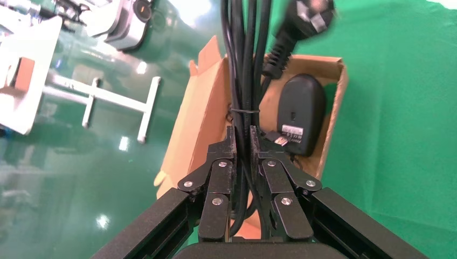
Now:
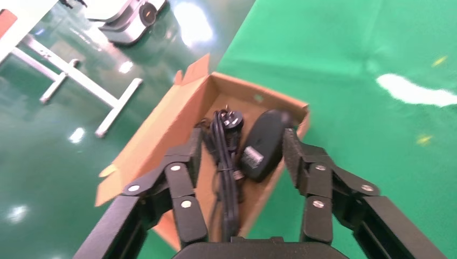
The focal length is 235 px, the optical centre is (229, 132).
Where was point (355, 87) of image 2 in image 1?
[393, 15]
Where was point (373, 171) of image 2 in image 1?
[439, 109]
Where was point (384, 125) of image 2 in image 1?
[442, 51]
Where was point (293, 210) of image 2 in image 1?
[352, 173]
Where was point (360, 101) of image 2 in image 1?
[404, 30]
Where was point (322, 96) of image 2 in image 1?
[353, 39]
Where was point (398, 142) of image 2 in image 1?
out of view
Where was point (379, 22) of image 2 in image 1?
out of view
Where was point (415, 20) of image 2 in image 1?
out of view
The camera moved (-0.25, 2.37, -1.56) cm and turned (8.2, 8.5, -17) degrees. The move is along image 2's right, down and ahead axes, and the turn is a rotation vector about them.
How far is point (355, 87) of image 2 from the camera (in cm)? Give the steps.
Same point in image 1: (393, 15)
Lens distortion: small
With the camera's turn undone = (393, 15) rotated by (-8.2, -8.5, 17) degrees = (359, 103)
Shift in y = 103 − 87 = 16 px
Pixels from centre = 103 − 132 = -29 px
Depth = (focal length × move down − pixels from centre × move ahead) / shift = (235 × 2.37 − (-29) × (-1.56)) / 16 = (556.95 − 45.24) / 16 = 511.71 / 16 = 32.0 cm
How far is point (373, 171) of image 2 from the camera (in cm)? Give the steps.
Same point in image 1: (439, 109)
Lens distortion: small
With the camera's turn undone = (439, 109) rotated by (-8.2, -8.5, 17) degrees = (379, 195)
Shift in y = 195 − 171 = 24 px
Pixels from centre = 195 − 132 = 63 px
Depth = (focal length × move down − pixels from centre × move ahead) / shift = (235 × 2.37 − 63 × (-1.56)) / 24 = (556.95 − (-98.28)) / 24 = 655.23 / 24 = 27.3 cm
